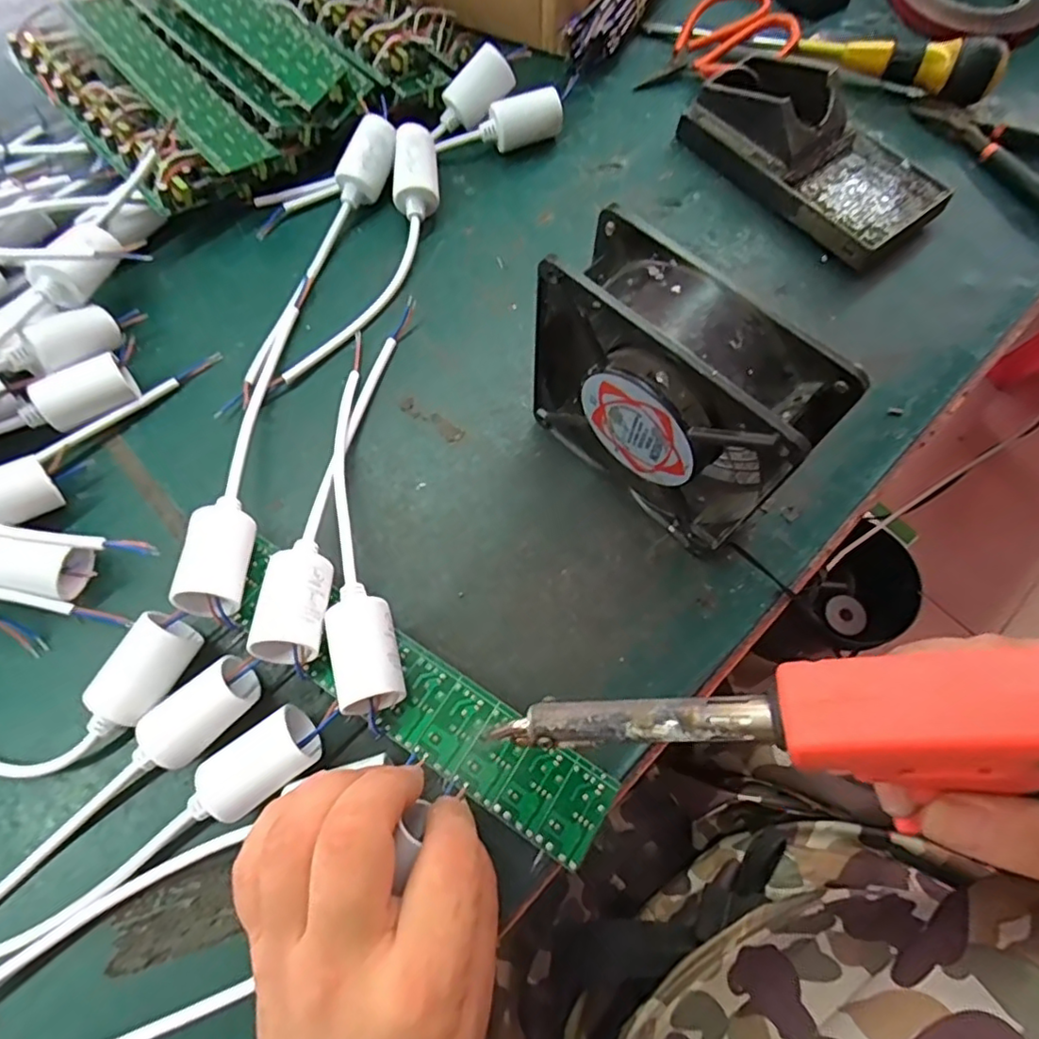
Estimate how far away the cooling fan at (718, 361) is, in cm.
26.5
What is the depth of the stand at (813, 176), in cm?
37.6
